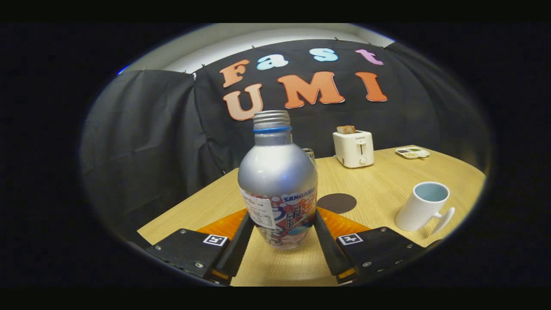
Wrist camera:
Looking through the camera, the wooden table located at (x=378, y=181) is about 359 millimeters away.
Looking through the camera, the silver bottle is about 89 millimeters away.
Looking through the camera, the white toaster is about 486 millimeters away.
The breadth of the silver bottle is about 57 millimeters.
